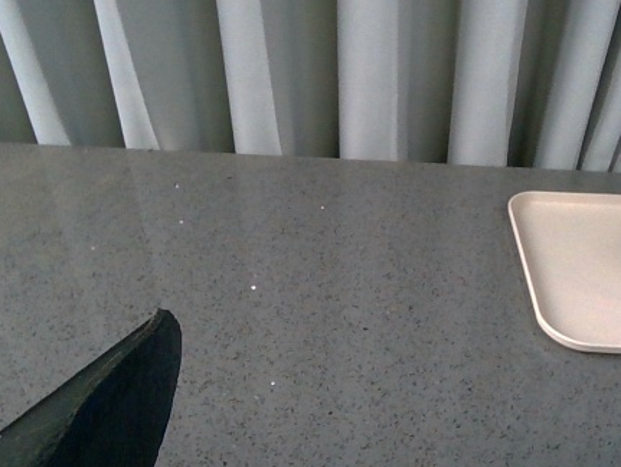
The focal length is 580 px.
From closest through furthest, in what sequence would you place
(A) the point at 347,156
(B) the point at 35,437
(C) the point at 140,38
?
(B) the point at 35,437 → (C) the point at 140,38 → (A) the point at 347,156

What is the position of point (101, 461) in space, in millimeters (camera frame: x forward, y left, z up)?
(78, 27, -30)

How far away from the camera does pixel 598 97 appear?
0.612m

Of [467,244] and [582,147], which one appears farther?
[582,147]

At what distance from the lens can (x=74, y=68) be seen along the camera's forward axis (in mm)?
702

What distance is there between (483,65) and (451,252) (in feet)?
0.729

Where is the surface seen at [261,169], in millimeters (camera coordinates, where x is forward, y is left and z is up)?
(684, 57, 76)

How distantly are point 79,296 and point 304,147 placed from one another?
1.102 feet

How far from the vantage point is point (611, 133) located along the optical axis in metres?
0.621

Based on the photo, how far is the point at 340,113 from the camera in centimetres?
68.0

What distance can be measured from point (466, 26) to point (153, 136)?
0.390 meters

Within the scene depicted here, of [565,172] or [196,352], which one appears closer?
[196,352]

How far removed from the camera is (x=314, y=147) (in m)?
0.730

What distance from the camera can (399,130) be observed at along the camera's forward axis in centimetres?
66.6

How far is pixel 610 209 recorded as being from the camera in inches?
22.65

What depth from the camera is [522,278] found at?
487 mm

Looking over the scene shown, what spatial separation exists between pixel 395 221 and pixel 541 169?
217mm

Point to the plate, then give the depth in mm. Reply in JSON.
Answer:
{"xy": [602, 268], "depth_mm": 493}
